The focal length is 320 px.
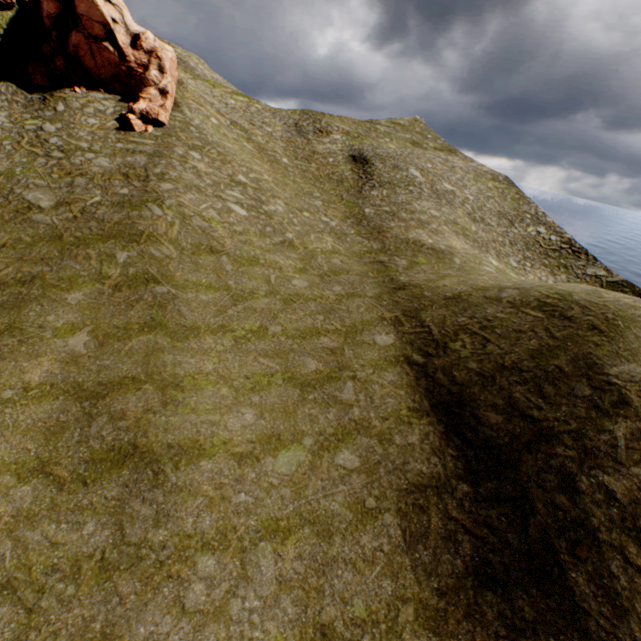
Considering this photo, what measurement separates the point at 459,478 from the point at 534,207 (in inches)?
1720

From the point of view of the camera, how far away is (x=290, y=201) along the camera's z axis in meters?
29.5

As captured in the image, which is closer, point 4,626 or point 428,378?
point 4,626

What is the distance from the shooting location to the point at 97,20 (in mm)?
24906

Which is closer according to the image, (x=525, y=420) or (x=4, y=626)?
(x=4, y=626)

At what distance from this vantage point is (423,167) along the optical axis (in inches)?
1559

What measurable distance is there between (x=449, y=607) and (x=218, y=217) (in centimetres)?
2366

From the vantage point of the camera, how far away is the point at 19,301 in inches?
597

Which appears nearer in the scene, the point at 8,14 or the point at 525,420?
the point at 525,420

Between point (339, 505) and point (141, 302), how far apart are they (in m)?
13.4

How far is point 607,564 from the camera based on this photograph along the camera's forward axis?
10469 mm

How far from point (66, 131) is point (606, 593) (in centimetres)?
3838

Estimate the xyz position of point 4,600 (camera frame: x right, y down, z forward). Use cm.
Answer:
(-911, 807, 924)

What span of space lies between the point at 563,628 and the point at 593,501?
4.02m

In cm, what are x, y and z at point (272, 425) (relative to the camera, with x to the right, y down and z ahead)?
(-209, 459, 1407)

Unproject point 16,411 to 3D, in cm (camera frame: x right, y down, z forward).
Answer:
(-1157, 345, 1220)

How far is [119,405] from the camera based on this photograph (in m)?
13.0

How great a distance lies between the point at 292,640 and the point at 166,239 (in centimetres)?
1952

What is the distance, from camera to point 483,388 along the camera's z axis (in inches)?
569

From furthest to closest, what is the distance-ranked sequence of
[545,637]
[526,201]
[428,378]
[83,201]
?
[526,201], [83,201], [428,378], [545,637]

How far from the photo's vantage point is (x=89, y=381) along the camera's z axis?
13.6 metres

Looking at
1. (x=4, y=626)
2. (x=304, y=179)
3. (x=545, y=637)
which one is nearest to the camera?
(x=4, y=626)

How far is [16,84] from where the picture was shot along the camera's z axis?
24.5 meters
